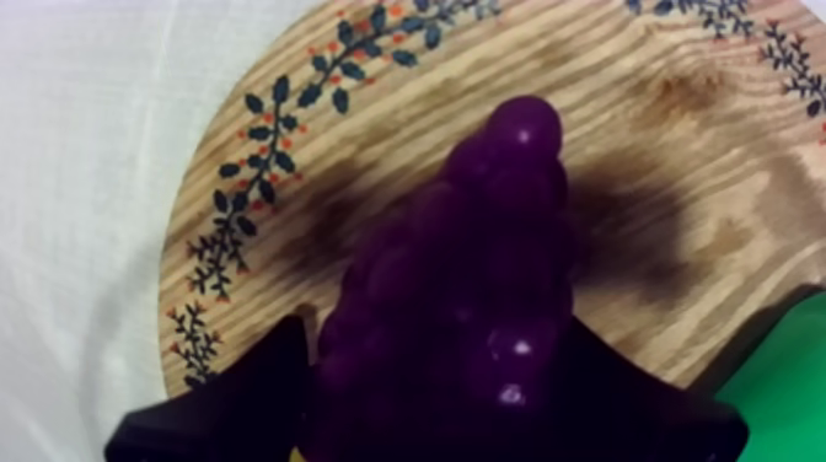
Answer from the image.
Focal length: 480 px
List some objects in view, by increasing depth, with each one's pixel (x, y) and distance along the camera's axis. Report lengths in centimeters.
1. green object: [779, 391], 10.6 cm
2. round wooden board: [695, 154], 13.6 cm

